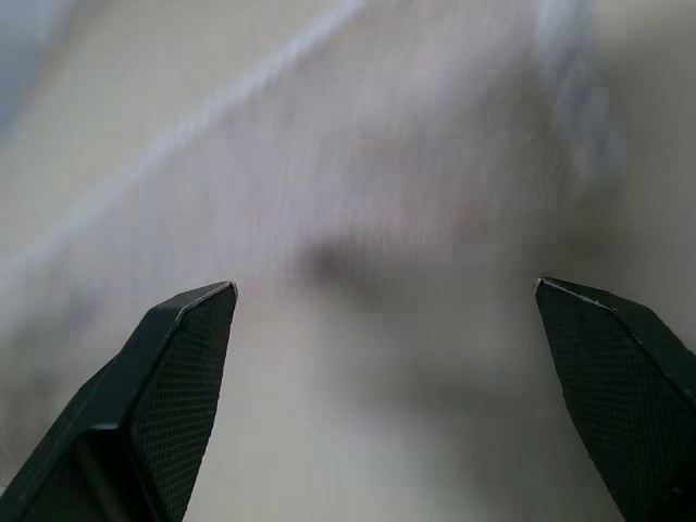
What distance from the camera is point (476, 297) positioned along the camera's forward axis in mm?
107

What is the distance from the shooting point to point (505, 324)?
3.99 inches

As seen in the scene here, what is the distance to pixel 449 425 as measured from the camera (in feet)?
0.34

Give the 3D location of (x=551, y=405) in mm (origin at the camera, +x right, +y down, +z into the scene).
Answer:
(44, 31, 90)

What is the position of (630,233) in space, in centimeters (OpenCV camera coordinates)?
(6.0, -0.6, 8.9)

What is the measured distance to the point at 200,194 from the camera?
7.92 inches

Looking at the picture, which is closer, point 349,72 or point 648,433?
point 648,433

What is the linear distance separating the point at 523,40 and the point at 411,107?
0.04 meters

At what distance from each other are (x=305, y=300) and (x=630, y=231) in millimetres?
92

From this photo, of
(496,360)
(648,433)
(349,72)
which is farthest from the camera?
(349,72)

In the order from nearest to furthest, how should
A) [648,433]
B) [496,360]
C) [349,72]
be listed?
[648,433] < [496,360] < [349,72]

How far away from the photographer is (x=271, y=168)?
17.0 centimetres

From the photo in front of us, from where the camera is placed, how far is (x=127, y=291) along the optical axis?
0.23 meters

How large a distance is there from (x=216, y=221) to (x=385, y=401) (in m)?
0.11

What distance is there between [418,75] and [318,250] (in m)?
0.06

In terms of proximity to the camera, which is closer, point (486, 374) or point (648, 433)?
point (648, 433)

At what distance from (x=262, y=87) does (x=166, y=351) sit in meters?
0.15

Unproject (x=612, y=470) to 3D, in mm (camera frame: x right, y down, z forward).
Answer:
(46, 36, 72)

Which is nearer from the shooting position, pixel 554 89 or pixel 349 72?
pixel 554 89

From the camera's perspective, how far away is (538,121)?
105 millimetres

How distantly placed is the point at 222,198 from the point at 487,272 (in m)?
0.12

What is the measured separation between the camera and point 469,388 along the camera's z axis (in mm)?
103

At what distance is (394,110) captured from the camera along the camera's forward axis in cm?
13.6
